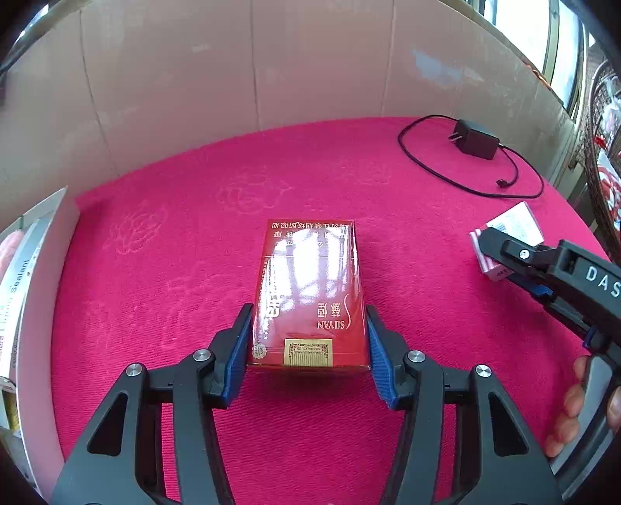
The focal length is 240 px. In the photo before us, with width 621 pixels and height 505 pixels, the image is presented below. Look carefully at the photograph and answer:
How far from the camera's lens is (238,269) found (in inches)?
5.45

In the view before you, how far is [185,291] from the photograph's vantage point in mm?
128

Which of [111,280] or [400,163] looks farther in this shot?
[400,163]

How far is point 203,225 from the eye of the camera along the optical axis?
16.1cm

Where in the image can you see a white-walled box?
(42,310)

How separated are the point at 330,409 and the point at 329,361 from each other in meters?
0.028

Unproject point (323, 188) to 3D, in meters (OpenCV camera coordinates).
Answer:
(0.013, -0.053, 0.188)

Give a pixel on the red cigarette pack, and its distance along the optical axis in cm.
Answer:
[308,295], 10.5 cm

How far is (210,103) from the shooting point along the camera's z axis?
219mm

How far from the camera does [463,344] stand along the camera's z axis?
0.351 feet

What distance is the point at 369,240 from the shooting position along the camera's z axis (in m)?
0.154

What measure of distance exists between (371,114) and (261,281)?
323 millimetres

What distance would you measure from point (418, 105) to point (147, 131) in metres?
0.409

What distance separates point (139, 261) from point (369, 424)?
17.2cm

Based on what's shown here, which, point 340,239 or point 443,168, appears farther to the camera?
point 443,168

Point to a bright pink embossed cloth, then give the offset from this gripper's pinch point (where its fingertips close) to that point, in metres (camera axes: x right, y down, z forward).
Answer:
(194, 272), offset (-0.070, -0.024, 0.006)

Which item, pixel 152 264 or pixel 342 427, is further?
pixel 152 264

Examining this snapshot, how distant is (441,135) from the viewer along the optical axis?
0.285 m

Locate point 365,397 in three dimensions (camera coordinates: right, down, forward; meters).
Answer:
(0.027, 0.066, 0.095)

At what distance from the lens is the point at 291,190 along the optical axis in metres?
0.186
